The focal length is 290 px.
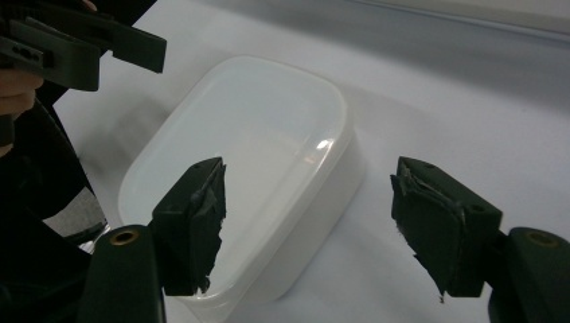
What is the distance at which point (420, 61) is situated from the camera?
206 mm

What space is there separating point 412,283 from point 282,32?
240 millimetres

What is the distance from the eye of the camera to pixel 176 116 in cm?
18.5

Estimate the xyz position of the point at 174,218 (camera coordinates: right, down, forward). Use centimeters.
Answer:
(-2.6, 1.4, 6.9)

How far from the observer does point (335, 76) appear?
23.3cm

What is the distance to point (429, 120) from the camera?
18.4 cm

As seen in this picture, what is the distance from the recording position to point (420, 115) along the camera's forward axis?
0.189m

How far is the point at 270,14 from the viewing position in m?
0.306

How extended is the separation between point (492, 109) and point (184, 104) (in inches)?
7.38

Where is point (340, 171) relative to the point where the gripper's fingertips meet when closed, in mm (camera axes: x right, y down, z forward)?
(26, 0, 68)

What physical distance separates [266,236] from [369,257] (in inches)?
2.83

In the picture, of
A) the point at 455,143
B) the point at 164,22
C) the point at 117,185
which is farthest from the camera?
the point at 164,22

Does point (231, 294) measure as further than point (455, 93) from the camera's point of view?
No

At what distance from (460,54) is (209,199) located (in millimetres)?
198

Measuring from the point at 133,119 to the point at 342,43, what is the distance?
23.6 cm

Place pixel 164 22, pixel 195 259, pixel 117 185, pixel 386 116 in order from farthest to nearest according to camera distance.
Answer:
pixel 164 22, pixel 117 185, pixel 386 116, pixel 195 259

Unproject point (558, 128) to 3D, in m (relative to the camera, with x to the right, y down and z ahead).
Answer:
(0.144, -0.017, 0.153)

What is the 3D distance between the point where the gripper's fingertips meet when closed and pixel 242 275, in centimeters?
5.0

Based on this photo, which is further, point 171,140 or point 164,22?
point 164,22

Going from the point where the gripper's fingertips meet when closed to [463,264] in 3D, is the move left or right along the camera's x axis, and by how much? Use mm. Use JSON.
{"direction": "right", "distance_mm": 32}

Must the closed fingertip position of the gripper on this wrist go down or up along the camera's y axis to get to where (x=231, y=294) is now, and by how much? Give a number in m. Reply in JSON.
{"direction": "down", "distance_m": 0.049}

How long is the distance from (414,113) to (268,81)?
0.325 ft

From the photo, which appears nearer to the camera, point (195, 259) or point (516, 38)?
point (195, 259)

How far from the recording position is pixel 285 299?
0.173 meters

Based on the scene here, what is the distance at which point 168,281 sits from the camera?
72 millimetres

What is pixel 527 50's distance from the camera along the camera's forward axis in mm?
177

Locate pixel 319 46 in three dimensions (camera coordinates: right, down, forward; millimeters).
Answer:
(30, -100, 255)
